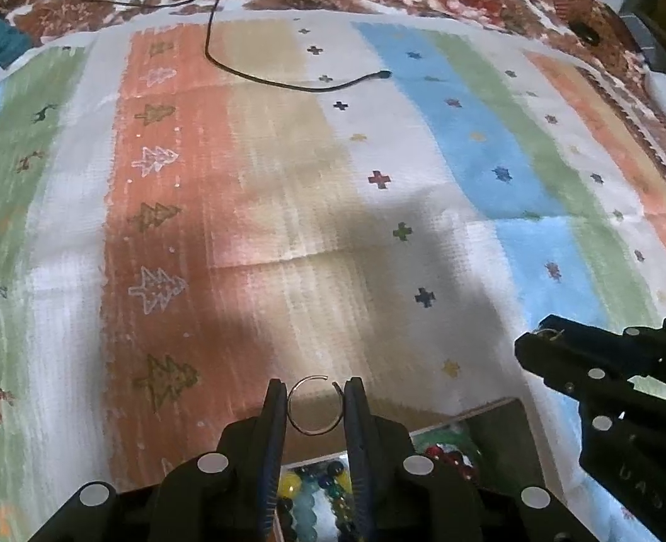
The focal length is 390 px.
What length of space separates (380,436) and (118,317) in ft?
0.70

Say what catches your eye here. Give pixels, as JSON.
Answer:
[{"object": "black cable", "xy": [307, 89]}, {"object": "thin wire hoop ring", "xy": [315, 406]}]

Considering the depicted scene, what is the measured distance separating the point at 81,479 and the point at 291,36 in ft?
1.72

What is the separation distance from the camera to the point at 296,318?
26.1 centimetres

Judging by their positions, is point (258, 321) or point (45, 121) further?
point (45, 121)

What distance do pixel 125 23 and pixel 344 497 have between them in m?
0.64

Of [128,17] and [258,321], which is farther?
[128,17]

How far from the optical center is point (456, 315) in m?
0.28

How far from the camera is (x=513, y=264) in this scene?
31.0 centimetres

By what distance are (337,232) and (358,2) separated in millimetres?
503

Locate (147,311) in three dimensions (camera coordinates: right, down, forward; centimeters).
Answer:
(-12.5, 2.6, 24.0)

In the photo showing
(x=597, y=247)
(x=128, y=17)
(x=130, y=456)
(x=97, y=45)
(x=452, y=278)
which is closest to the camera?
(x=130, y=456)

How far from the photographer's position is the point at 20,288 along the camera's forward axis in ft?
0.73

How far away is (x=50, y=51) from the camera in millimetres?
375

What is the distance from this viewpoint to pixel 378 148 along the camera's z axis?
356 millimetres

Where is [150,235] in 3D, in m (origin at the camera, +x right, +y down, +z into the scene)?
(-0.137, -0.029, 0.269)

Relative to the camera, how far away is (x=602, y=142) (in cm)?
48.5

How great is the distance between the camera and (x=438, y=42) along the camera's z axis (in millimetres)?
521
